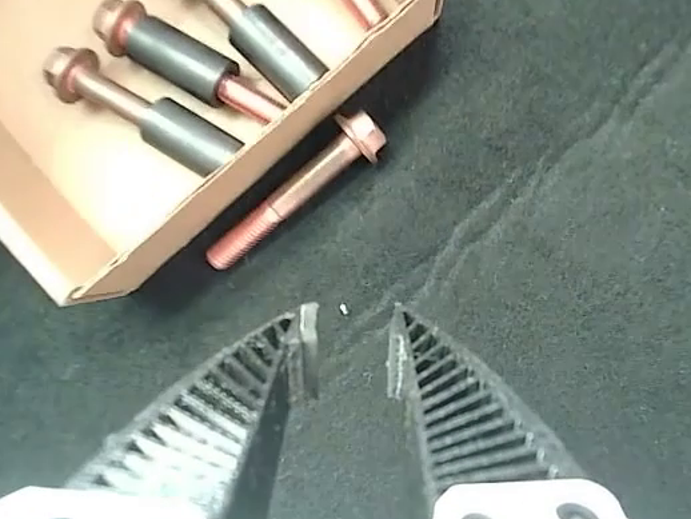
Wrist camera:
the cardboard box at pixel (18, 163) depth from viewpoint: 8 in
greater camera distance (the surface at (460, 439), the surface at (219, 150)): The surface at (219, 150)
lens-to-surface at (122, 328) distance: 8 in
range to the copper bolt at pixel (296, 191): 7 in
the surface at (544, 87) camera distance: 7 in
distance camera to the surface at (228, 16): 7 in
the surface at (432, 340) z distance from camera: 5 in
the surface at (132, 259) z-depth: 7 in
